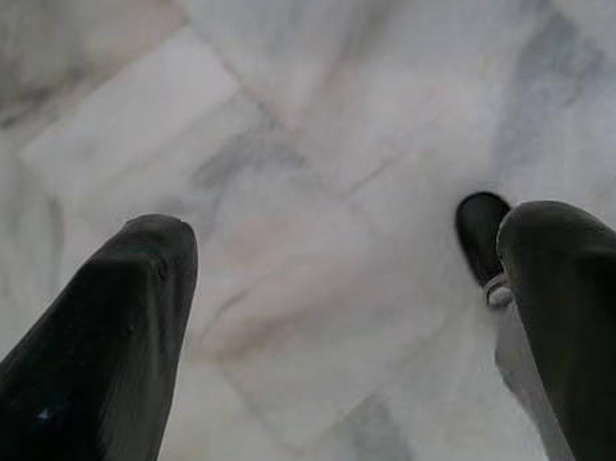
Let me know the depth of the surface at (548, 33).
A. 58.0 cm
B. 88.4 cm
A
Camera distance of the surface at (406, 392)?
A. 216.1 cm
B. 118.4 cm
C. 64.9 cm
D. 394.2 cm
C
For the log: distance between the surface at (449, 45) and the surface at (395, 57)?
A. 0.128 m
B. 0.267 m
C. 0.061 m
C
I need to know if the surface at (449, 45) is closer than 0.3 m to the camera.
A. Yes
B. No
B
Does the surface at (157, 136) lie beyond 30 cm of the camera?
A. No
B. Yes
B
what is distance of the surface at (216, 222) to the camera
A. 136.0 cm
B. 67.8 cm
B
